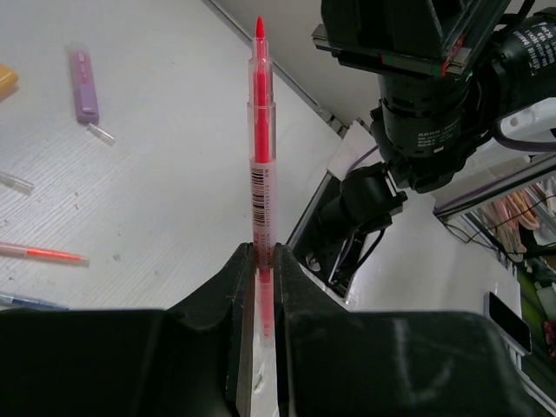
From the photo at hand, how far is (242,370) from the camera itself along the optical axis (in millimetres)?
80

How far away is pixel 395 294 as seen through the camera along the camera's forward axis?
1.947 ft

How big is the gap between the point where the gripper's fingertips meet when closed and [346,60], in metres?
0.106

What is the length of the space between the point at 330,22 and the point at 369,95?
0.591 meters

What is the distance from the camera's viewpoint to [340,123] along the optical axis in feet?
2.429

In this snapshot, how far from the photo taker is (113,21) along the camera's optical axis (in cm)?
49.3

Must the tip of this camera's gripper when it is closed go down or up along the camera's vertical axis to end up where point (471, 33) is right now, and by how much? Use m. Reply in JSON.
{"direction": "up", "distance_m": 0.097}

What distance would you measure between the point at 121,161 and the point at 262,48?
0.355m

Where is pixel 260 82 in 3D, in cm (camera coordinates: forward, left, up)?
(11.4, 0.7, 4.4)

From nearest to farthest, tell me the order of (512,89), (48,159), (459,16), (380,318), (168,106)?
(380,318) < (459,16) < (512,89) < (48,159) < (168,106)

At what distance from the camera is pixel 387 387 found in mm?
30

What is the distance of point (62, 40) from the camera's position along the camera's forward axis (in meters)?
0.435

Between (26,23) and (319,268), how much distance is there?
19.64 inches

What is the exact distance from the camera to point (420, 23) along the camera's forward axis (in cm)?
13.1

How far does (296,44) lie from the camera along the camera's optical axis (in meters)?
0.685

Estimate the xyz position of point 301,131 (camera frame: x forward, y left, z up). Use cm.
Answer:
(63.6, -4.0, 15.3)

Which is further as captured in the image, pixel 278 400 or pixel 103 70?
pixel 103 70

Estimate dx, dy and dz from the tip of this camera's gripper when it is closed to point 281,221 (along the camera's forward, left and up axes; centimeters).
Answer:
(36.9, -0.7, 0.5)

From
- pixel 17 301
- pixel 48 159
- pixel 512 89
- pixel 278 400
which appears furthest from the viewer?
pixel 48 159

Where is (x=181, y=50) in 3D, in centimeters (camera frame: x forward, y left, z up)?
(54.5, 16.1, 26.3)

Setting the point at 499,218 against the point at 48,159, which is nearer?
the point at 48,159

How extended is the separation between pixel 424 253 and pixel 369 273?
185 millimetres

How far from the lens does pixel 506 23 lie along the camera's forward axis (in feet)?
0.732

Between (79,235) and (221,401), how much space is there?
1.151ft

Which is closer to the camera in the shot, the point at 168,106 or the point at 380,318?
the point at 380,318

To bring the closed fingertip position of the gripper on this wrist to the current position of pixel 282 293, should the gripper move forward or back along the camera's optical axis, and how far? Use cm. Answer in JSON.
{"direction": "back", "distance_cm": 6.0}

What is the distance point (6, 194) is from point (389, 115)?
36.5 cm
